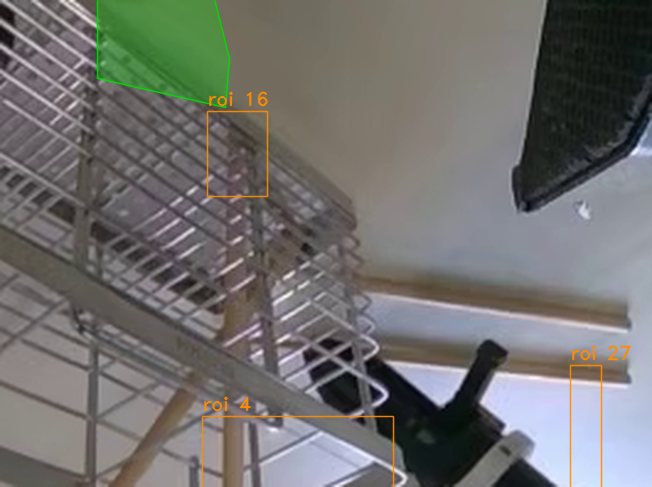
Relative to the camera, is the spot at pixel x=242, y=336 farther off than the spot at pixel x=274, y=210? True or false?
false
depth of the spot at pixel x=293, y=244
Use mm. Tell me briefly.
That's 394 mm.
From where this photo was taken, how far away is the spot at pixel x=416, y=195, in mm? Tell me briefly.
Depth: 422 mm.
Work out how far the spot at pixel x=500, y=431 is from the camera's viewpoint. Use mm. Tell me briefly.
About 436 mm.
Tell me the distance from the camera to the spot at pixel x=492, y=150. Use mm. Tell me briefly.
Depth: 407 mm.
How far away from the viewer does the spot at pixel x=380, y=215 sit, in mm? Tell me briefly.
429 mm.
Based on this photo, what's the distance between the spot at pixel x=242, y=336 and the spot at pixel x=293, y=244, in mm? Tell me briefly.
It comes to 80 mm.
